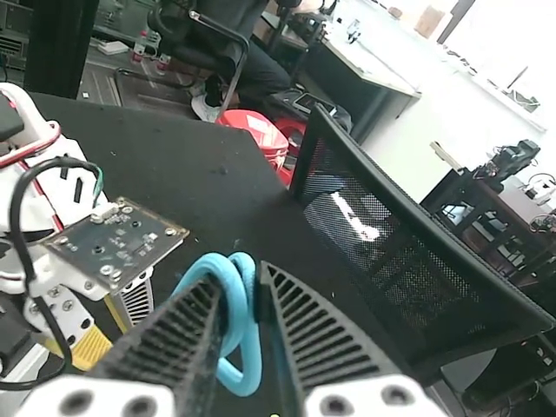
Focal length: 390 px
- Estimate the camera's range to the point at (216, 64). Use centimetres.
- 210.3 cm
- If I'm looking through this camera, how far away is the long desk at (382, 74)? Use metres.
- 2.351 m
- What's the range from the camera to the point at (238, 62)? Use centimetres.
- 204.7 cm
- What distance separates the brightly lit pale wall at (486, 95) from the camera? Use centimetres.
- 209.1 cm
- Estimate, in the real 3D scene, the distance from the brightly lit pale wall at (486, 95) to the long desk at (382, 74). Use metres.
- 0.577 m
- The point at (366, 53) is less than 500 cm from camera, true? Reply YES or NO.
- YES
